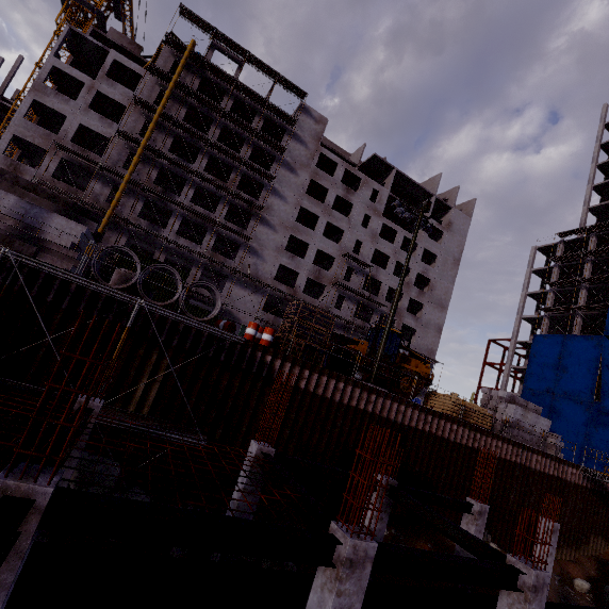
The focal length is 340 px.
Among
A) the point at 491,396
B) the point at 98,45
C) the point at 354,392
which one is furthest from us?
the point at 98,45

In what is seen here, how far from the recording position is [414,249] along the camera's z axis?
52124 millimetres

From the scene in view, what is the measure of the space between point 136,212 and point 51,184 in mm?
7277

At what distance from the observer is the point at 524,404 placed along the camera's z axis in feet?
79.3

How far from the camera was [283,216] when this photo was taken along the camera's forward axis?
138 ft

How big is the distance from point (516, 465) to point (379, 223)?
34377 millimetres

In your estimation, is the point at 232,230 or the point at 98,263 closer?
the point at 98,263

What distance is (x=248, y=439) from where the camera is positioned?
14439 millimetres

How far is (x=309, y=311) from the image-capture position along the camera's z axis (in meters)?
17.1

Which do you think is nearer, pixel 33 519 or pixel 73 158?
pixel 33 519

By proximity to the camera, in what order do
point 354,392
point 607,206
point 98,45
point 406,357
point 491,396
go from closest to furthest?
point 354,392
point 406,357
point 491,396
point 98,45
point 607,206

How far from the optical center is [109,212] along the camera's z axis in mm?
31419

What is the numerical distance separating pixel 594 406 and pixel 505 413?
25675 mm

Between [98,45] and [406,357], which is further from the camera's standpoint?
[98,45]

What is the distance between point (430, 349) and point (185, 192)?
39.2m

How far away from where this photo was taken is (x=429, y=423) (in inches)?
736

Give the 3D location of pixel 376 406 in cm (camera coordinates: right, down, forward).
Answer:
(366, 521, 1739)

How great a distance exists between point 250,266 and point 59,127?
25171 millimetres

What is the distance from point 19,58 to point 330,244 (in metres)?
63.8

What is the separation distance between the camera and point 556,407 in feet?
140

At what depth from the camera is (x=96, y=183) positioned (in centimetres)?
3351

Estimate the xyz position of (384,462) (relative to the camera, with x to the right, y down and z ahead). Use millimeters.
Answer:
(1410, 2788, 5963)

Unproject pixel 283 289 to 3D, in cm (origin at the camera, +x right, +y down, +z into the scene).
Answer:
(-256, -183, 4133)
